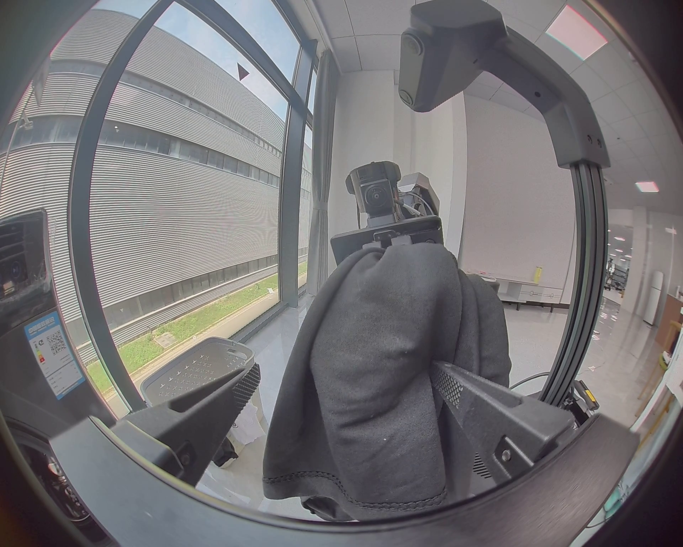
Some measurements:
**Question:** Depth of the spot at column 320, row 205 from the viewer? Reply in plain English.
**Answer:** The spot at column 320, row 205 sits about 1.71 m away.

**Question:** At what distance from the camera does the spot at column 404, row 123 appear? Reply in plain English.
**Answer:** That's 1.77 m.

**Question:** what is distance of the spot at column 283, row 325 to the camera
Reply in plain English.
**Answer:** Roughly 1.30 m from the viewpoint.

**Question:** Do you think the spot at column 252, row 317 or the spot at column 206, row 311 is closer to the camera? Reply in plain English.
**Answer:** It looks like the spot at column 206, row 311 is nearer.

**Question:** In this picture, how far from the camera is the spot at column 370, row 133? Reply in plain English.
**Answer:** Its depth is about 1.77 m.

**Question:** At what distance from the camera does the spot at column 237, row 358 appear? Reply in plain English.
**Answer:** Somewhere near 0.61 m.

